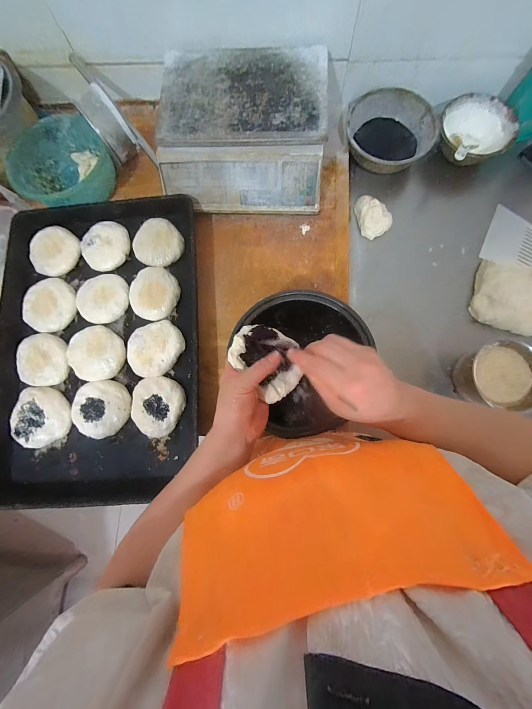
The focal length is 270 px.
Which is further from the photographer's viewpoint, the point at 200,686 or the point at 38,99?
the point at 38,99

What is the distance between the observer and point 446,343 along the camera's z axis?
0.580m

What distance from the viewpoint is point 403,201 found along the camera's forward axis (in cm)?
67.9

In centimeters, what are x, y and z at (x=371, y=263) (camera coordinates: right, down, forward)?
(24.3, -20.9, 61.9)

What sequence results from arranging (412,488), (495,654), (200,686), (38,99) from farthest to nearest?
(38,99), (412,488), (200,686), (495,654)

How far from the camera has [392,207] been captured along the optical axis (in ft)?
2.143

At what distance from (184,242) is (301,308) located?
310mm

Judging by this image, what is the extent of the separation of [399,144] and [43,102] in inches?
36.62

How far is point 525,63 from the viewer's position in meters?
0.558

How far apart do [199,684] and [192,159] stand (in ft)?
2.337

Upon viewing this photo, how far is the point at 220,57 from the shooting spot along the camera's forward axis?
1.814 feet

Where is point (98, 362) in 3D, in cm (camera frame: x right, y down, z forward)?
(-34.2, 1.7, 54.8)

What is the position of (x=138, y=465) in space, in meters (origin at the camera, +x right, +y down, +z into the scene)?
(-0.245, 0.214, 0.518)

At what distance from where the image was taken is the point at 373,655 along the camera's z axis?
13.6 cm

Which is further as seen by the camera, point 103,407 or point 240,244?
point 240,244

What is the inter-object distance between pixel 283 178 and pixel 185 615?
2.155 feet

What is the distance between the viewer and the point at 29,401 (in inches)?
21.86

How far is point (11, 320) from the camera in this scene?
0.593 meters

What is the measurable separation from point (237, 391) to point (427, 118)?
756mm

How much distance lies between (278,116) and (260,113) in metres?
0.037

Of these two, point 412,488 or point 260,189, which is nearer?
point 412,488

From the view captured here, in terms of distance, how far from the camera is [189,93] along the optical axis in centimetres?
54.4

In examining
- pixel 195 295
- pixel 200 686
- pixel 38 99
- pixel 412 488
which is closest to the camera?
pixel 200 686
